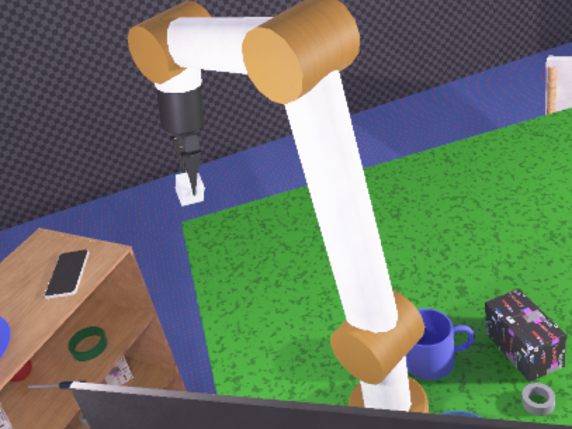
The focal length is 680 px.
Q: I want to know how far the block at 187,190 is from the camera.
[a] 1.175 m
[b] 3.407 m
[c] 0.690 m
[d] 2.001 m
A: [a] 1.175 m
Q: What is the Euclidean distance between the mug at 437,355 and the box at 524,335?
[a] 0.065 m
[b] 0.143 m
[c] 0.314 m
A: [b] 0.143 m
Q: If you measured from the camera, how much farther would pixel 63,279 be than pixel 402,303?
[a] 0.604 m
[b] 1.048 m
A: [a] 0.604 m
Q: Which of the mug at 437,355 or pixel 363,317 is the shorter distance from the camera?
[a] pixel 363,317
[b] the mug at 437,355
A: [a] pixel 363,317
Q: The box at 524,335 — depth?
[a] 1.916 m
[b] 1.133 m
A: [b] 1.133 m
